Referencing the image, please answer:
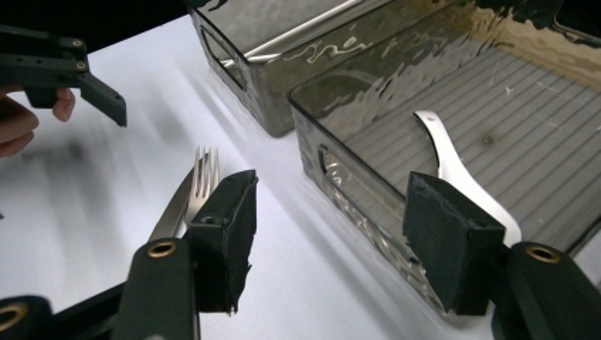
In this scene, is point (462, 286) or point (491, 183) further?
point (491, 183)

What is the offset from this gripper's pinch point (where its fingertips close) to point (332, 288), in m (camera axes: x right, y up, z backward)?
(0.011, -0.066, -0.076)

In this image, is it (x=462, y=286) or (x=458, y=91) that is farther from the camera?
(x=458, y=91)

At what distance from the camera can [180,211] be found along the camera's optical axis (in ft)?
0.775

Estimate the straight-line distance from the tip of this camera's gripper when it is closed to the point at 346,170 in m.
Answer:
0.058

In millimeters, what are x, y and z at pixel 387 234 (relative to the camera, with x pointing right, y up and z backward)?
(47, -35, -166)

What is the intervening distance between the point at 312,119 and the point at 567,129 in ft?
0.689

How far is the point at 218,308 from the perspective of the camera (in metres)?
0.072

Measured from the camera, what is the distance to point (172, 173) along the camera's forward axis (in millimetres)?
263

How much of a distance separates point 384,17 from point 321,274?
199 mm

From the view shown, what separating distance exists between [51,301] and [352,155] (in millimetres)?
225

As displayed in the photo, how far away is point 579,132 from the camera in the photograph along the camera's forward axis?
0.766 ft

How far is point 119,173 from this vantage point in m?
0.272

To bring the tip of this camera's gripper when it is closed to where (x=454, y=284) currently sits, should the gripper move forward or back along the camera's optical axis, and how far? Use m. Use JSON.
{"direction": "back", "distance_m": 0.039}

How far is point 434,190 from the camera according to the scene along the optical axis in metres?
0.085

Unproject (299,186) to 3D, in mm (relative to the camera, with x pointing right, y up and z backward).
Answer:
(0, -13, -237)

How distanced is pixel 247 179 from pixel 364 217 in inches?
4.20

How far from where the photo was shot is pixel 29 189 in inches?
10.90

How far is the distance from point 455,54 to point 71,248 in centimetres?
36.0

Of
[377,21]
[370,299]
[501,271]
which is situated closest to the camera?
[501,271]

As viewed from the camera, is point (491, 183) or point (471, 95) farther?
point (471, 95)

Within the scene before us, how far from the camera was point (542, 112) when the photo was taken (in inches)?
9.83

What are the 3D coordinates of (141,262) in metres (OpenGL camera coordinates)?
(-0.032, -0.019, -0.062)

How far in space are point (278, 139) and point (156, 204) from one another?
113mm

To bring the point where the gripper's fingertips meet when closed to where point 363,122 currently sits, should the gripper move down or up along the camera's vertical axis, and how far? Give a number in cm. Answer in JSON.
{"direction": "up", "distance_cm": 4.7}

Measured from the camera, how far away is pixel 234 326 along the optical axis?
0.183 meters

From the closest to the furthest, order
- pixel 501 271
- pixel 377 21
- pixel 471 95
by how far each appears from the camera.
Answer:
pixel 501 271, pixel 377 21, pixel 471 95
